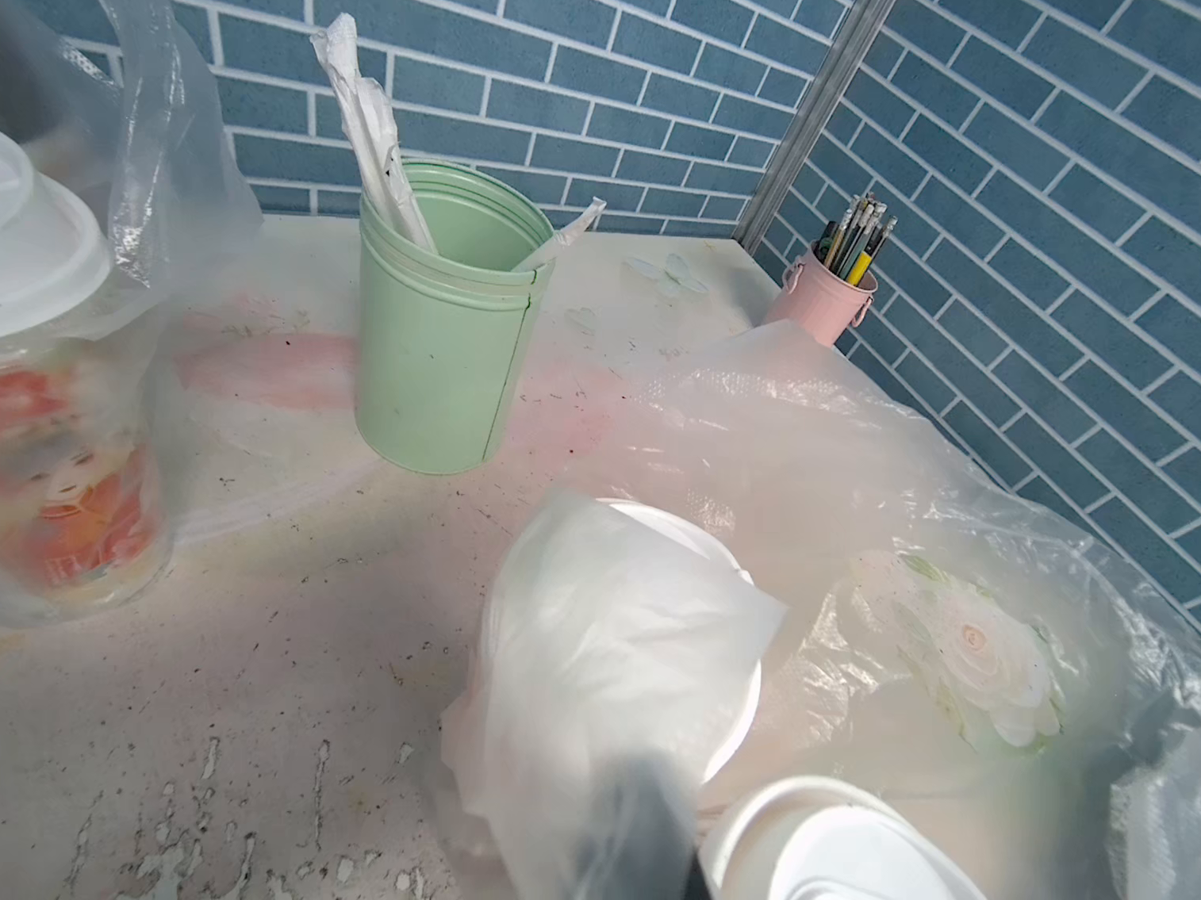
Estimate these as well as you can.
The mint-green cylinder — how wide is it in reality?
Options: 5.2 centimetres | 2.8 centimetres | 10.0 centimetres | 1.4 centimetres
10.0 centimetres
